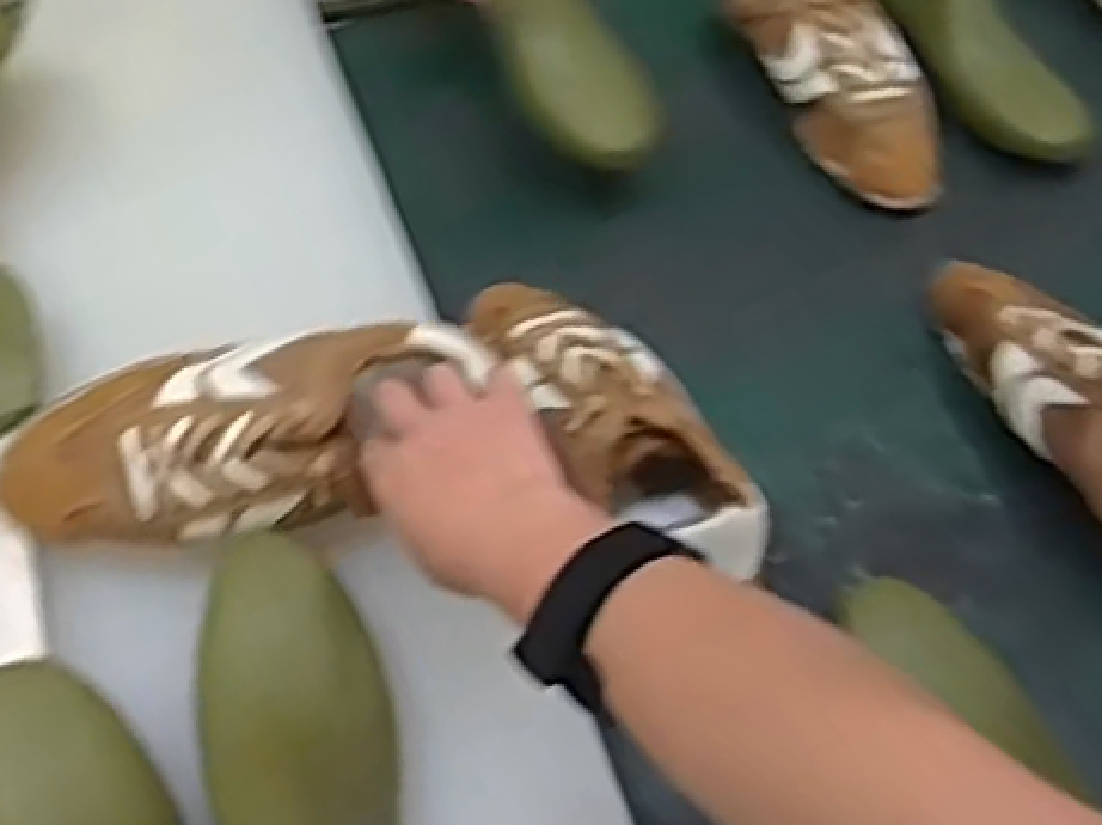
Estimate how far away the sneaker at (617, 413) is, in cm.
71.5
